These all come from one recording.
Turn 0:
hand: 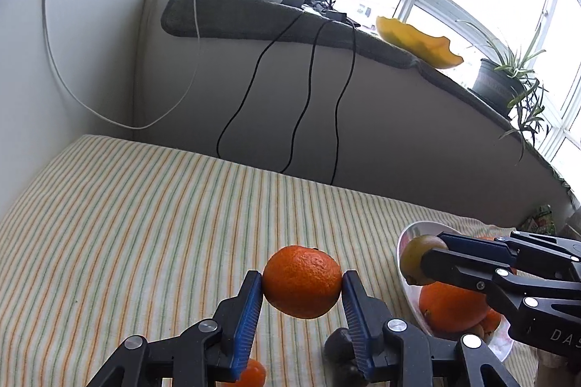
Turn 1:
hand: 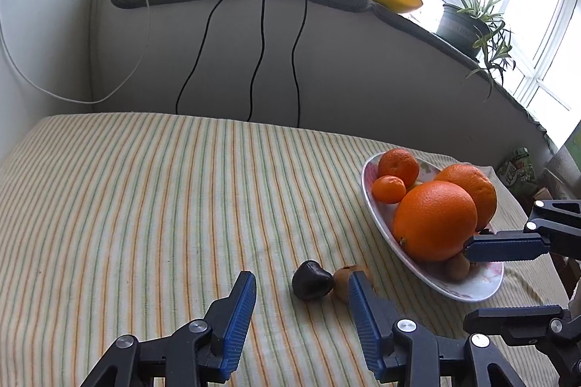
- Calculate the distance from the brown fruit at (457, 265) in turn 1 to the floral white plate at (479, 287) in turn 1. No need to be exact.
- Approx. 33mm.
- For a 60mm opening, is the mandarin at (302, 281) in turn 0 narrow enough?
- Yep.
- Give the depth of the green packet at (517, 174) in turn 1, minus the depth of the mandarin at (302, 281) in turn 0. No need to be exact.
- 548mm.
